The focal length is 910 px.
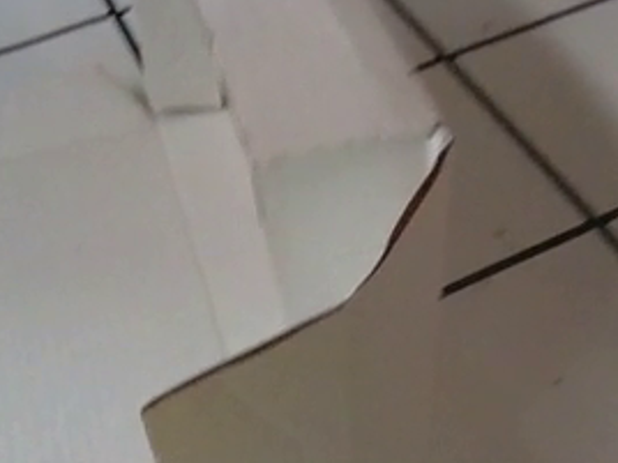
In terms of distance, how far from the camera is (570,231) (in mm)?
279

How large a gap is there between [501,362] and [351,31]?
138 mm

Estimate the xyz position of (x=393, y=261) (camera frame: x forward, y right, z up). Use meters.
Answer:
(0.116, 0.011, -0.004)

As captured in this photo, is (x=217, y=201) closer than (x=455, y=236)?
No

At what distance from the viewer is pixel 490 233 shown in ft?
0.930

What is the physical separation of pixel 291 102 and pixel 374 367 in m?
0.038

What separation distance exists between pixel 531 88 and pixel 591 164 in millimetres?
45

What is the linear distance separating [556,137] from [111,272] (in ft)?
0.503

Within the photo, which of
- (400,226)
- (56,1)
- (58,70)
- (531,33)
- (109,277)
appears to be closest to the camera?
(400,226)

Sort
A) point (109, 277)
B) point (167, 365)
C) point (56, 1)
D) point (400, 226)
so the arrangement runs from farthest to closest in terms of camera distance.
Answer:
point (56, 1)
point (109, 277)
point (167, 365)
point (400, 226)

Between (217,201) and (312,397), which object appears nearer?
(312,397)

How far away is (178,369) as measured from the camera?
0.267m

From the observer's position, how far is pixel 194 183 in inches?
12.62

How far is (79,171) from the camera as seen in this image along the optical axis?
0.334m

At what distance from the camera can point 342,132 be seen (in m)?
0.123

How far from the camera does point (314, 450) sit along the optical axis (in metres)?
0.127

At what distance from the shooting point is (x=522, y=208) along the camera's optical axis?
28.9 cm

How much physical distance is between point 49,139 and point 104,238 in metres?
0.059

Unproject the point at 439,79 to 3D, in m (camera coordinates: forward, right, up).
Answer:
(0.339, 0.049, 0.056)

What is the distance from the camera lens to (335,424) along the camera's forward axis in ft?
0.417

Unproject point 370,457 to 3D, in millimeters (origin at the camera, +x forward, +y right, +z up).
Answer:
(144, 10, -36)

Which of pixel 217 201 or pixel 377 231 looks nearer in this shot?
pixel 377 231

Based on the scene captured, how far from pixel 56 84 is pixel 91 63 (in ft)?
0.053
